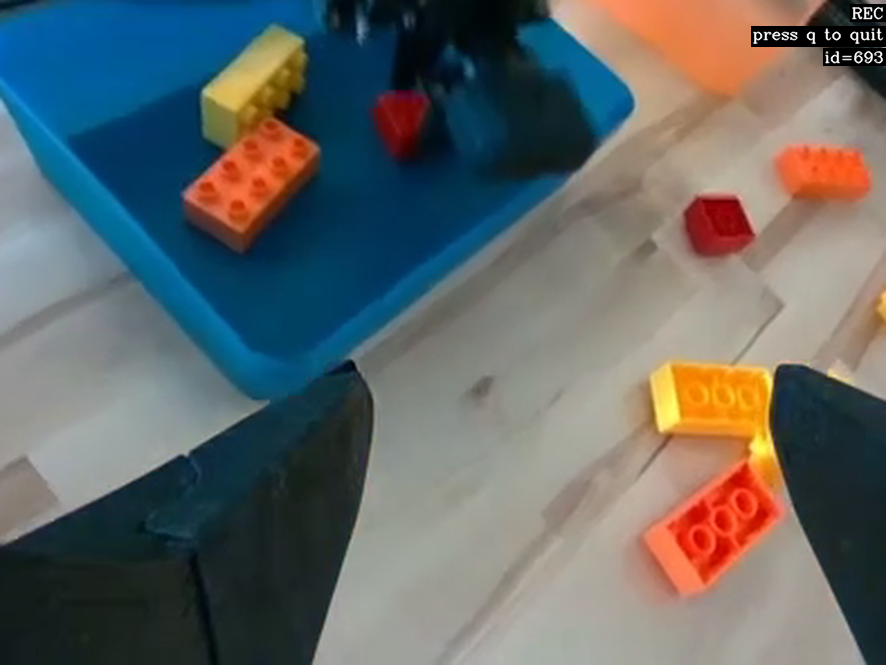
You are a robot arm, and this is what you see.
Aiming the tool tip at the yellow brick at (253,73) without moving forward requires 139 millimeters to the left and 23 millimeters up.
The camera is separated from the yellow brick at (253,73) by 360 millimeters.
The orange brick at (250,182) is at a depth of 338 millimeters.
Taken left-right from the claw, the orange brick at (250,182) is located 132 millimeters to the left.
